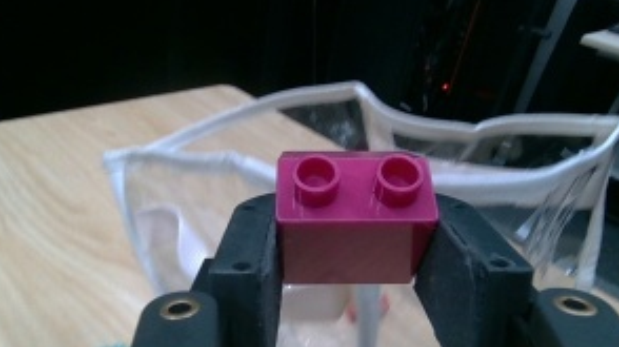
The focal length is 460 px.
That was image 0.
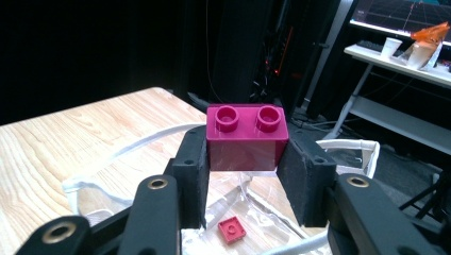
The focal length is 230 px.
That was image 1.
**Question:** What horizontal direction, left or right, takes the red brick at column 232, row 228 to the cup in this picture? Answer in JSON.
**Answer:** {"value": "right"}

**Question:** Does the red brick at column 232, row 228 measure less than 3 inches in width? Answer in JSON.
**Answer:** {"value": true}

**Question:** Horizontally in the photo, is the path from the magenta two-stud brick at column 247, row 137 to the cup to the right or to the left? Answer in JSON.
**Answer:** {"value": "right"}

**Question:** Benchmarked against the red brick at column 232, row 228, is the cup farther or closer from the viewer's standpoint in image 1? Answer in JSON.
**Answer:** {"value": "farther"}

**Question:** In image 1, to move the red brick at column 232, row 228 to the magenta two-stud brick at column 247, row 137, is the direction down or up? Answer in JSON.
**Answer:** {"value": "up"}

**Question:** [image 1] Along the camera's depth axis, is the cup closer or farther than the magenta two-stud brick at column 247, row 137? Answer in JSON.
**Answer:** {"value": "farther"}

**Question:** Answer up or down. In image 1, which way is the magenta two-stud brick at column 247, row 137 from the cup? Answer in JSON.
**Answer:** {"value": "down"}

